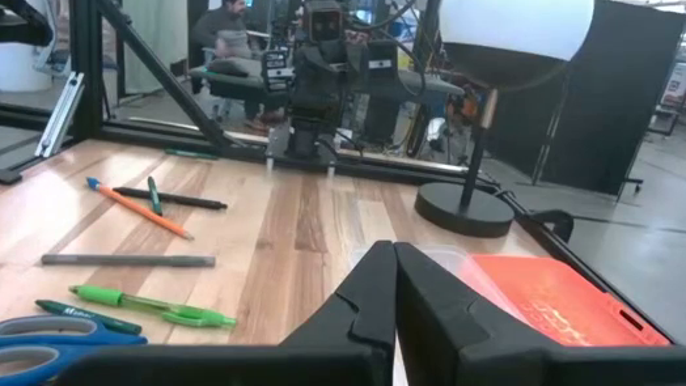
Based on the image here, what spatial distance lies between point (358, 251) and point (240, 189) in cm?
21.8

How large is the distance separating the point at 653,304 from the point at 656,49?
7.967ft

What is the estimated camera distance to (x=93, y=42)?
663 millimetres

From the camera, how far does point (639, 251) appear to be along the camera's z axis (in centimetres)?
300.5

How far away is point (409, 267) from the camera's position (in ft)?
0.29

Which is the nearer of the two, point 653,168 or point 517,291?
point 517,291

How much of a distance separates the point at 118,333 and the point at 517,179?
4.26 m

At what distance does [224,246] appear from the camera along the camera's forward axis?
1.538 ft

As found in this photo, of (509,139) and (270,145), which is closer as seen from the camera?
(270,145)

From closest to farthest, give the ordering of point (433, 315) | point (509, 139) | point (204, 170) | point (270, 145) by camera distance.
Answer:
point (433, 315) → point (204, 170) → point (270, 145) → point (509, 139)

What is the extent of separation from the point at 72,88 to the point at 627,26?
4245 mm

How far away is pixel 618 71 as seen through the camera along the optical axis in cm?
367.7

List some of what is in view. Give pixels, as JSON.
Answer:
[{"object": "seated person", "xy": [232, 26]}]

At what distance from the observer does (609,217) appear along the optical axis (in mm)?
3578

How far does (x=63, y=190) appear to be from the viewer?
52.7cm

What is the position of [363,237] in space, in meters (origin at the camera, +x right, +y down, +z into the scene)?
(0.026, 0.057, 0.546)

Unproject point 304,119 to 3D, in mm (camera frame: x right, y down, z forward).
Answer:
(-67, -127, 737)

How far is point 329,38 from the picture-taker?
572 millimetres
